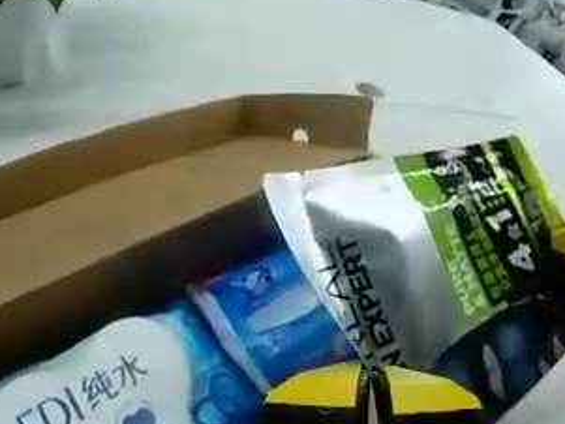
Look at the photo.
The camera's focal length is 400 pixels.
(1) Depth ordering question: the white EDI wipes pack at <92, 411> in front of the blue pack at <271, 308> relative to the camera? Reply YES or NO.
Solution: YES
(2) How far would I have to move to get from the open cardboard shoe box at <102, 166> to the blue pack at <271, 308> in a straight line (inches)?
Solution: 7.5
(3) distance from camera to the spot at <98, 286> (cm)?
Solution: 17.7
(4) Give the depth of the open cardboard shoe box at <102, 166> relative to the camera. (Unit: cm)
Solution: 29.9
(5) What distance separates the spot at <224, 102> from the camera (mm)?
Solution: 353
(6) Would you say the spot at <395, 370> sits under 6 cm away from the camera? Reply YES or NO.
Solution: NO
